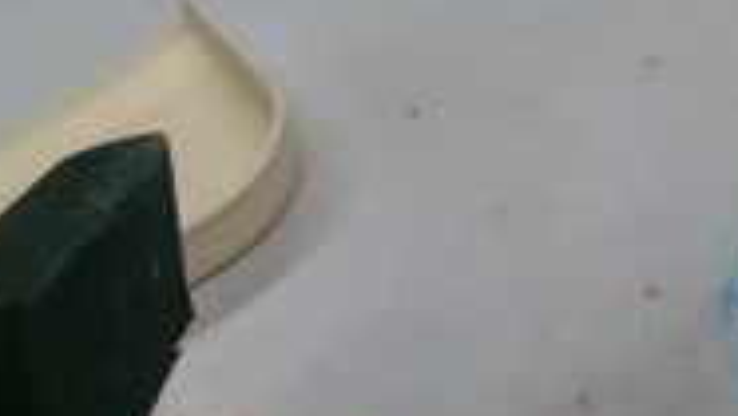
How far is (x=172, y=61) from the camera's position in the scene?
27.1cm

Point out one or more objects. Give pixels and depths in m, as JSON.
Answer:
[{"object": "dustpan", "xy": [232, 116], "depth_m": 0.248}]

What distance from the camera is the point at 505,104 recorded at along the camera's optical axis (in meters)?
0.224

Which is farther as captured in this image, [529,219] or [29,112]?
[29,112]

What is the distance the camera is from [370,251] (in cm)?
20.4

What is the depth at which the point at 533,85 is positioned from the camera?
0.226 metres

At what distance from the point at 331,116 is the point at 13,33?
0.460 ft

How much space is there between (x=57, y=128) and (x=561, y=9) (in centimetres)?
15.3

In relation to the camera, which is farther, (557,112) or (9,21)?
(9,21)

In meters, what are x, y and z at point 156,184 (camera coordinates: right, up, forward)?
(-0.025, 0.003, 0.103)

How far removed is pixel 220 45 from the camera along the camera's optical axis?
0.827 feet

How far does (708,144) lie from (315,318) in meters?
0.100

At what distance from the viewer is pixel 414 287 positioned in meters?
0.194

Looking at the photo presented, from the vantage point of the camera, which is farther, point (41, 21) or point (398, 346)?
point (41, 21)

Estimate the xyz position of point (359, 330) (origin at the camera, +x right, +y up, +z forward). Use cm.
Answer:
(-0.2, -2.7, 19.1)

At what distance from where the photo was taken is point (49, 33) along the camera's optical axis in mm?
307

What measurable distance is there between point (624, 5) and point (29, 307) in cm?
20.1

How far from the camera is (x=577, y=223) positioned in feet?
0.633
